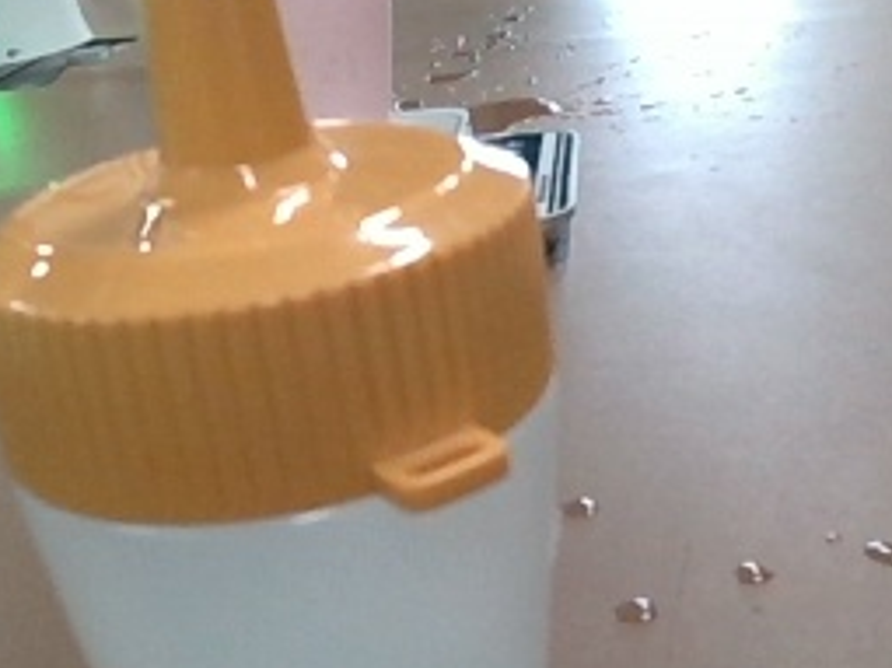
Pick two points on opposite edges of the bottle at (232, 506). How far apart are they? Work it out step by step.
True size ≈ 4.9 cm
Edge pixels: (38, 539), (555, 453)
Size in the image = sqrt((555 - 38)^2 + (539 - 453)^2) = 524 px
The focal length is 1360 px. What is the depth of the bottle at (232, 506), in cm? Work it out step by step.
Depth = focal length * true size / size in the image = 1360 * 4.9 / 524 = 12.7 cm
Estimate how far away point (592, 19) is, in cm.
106.8
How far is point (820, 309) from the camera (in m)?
0.50
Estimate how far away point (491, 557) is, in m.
0.12
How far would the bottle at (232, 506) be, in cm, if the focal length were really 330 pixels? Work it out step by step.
Depth = focal length * true size / size in the image = 330 * 4.9 / 524 = 3.1 cm
